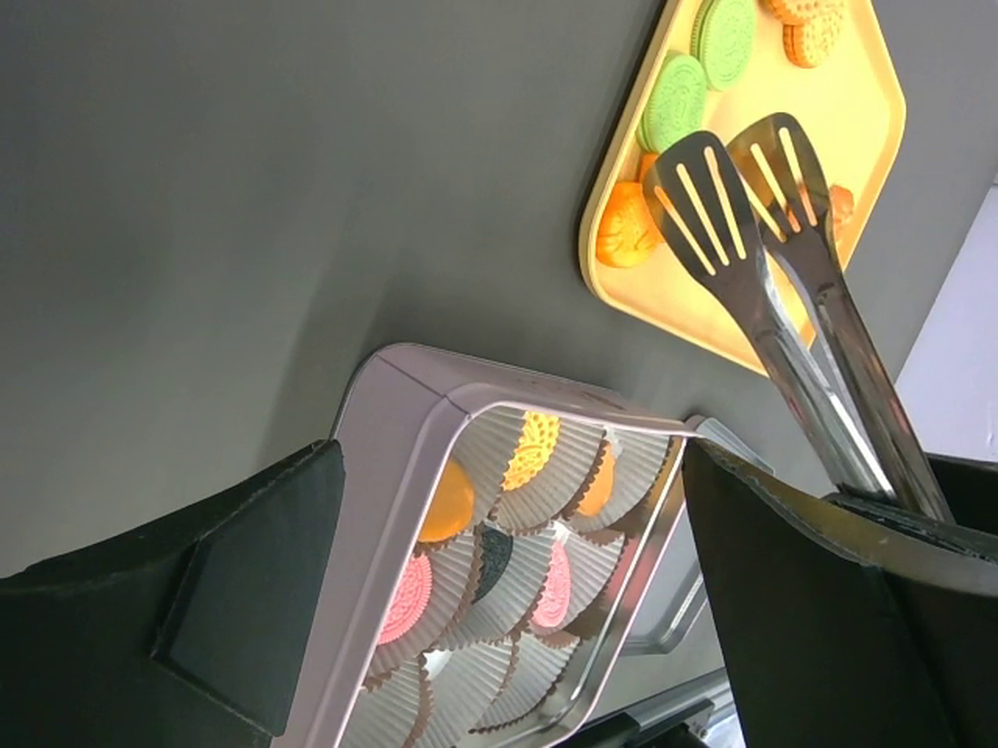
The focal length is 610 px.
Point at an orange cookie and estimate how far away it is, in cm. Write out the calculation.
Position in the image: (629, 237)
Edge pixels: (610, 199), (636, 264)
Apparent span = √((636 − 610)² + (264 − 199)²) = 70 px
Physical span ≈ 3.2 cm
Distance from the camera = focal length × physical span / apparent span = 610 × 3.2 / 70 = 27.9 cm
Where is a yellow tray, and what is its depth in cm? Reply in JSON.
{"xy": [847, 102], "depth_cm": 40.1}
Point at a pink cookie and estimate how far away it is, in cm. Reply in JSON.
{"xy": [552, 608], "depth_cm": 31.3}
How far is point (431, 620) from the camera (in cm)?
25.2
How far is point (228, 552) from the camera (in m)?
0.091
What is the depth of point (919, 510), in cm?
24.0
